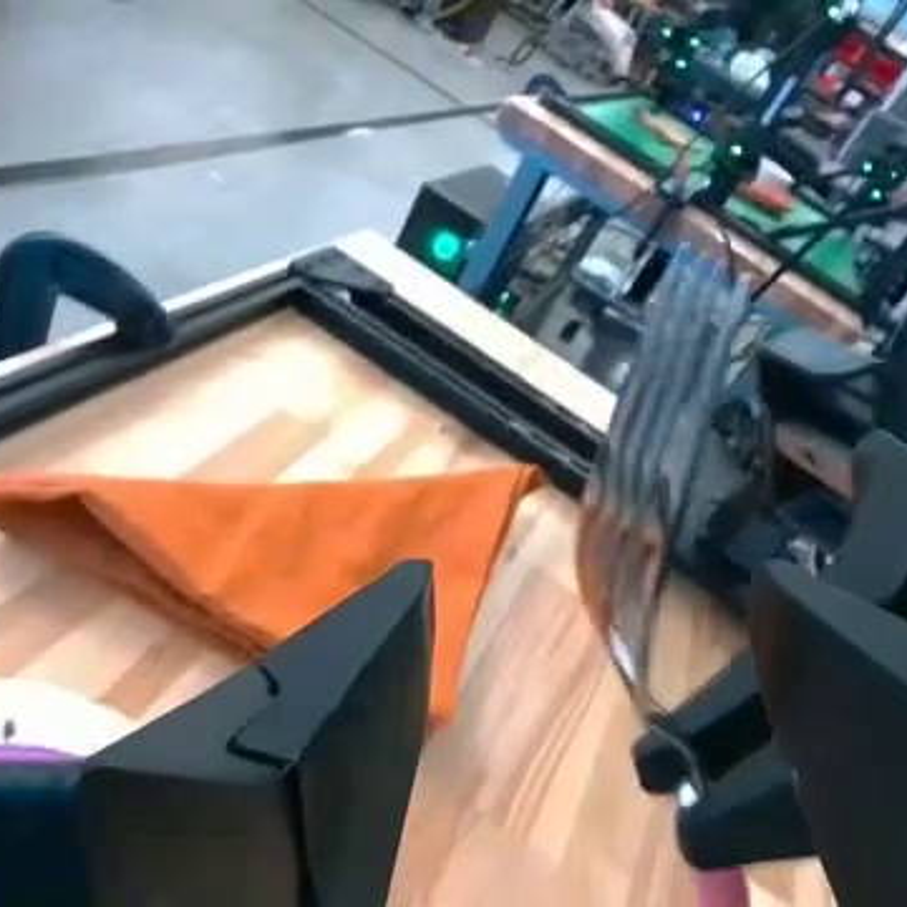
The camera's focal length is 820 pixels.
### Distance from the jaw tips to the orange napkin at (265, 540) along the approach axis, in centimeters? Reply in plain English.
Projected onto the approach axis, the distance from the fingertips to the orange napkin at (265, 540) comes to 25.6 centimeters.

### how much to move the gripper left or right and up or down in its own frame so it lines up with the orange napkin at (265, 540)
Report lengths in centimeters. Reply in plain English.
The alignment correction needed for the orange napkin at (265, 540) in the gripper's own frame is 14.0 centimeters left and 11.3 centimeters down.

